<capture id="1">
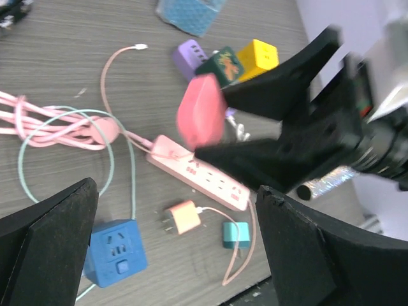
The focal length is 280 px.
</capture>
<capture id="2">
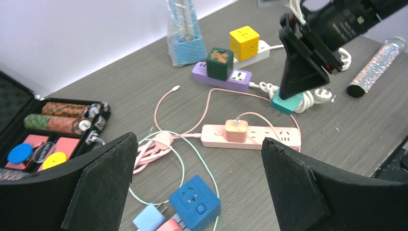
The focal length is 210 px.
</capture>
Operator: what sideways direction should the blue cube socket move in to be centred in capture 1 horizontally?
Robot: right
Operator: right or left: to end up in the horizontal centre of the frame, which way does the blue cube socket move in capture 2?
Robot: left
